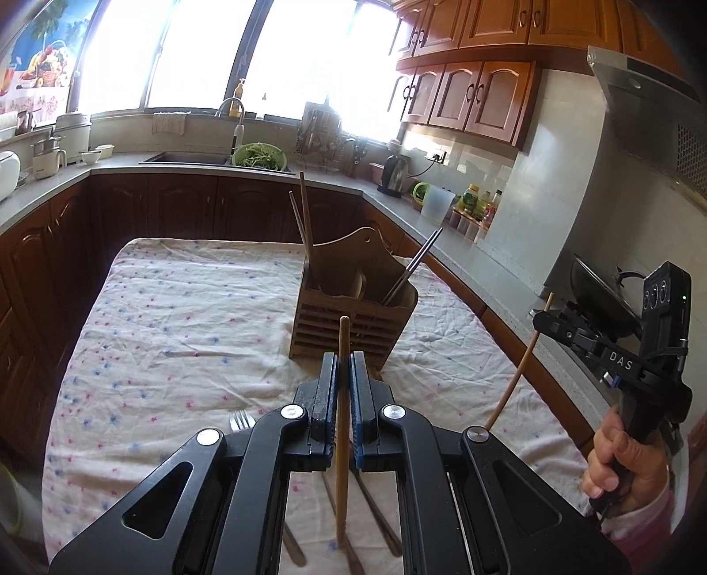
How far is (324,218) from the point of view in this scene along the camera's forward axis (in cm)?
136.3

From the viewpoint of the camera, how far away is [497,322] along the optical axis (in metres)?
0.61

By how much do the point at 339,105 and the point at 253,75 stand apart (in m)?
0.66

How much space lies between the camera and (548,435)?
32.7cm

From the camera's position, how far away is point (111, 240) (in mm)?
1015

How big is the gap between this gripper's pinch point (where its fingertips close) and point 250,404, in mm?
215

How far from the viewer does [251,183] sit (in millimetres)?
1148

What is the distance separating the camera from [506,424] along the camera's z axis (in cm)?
34.5

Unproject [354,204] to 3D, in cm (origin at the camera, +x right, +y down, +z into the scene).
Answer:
(7.3, -44.2, 136.1)

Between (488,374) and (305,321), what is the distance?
36.0 cm

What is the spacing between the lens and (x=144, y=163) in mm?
951

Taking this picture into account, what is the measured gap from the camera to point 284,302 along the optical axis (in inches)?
18.54

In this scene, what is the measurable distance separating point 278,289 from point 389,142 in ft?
5.88

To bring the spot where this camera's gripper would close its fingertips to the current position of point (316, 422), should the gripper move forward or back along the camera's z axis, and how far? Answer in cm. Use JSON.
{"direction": "back", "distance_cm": 5.7}

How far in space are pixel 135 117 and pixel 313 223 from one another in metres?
1.41

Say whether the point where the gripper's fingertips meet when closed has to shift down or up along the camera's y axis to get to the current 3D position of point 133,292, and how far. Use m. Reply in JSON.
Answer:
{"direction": "up", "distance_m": 0.032}

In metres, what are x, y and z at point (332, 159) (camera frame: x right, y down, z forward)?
(-0.044, -0.812, 1.559)

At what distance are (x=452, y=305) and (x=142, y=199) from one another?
4.395 ft

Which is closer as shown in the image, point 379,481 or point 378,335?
point 379,481

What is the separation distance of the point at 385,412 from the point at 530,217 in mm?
1034

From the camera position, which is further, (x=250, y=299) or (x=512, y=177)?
(x=512, y=177)

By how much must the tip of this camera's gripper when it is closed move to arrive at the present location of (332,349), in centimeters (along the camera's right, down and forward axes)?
(-1.0, 4.6, 23.8)

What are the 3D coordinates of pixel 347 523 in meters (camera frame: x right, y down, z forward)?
(0.007, 0.229, 0.195)

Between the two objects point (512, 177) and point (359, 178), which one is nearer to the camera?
point (512, 177)

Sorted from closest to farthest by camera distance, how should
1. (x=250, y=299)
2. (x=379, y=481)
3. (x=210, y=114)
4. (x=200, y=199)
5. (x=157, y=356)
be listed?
(x=379, y=481), (x=157, y=356), (x=250, y=299), (x=200, y=199), (x=210, y=114)

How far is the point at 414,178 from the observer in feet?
5.69

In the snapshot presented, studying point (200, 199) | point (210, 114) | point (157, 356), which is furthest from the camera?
point (210, 114)
